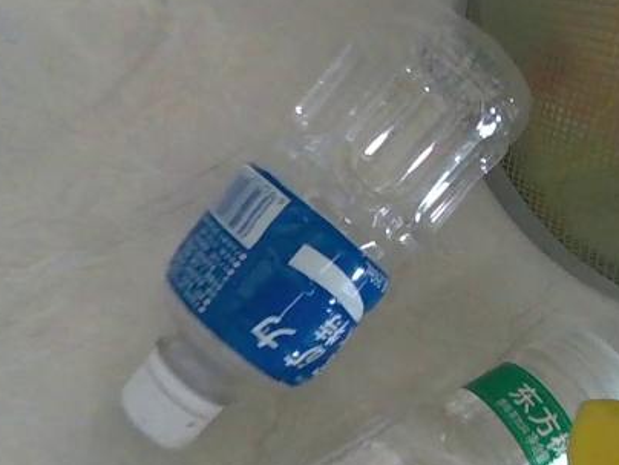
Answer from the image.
Looking at this photo, would you say point (491, 398) is nearer to the camera than point (573, 296)?
Answer: Yes
Looking at this photo, would you say point (235, 330) is nearer to the camera than point (25, 65)?
Answer: Yes
Looking at this photo, would you say point (523, 11) is nearer to the camera than point (547, 326)?
Answer: Yes
depth from camera for point (480, 428)
Round it. Reply in plain English.
Answer: I'd estimate 19 cm.
How distant is point (25, 65) from point (547, 326)? Round it. Reply in plain English.
Answer: I'd say 23 cm.
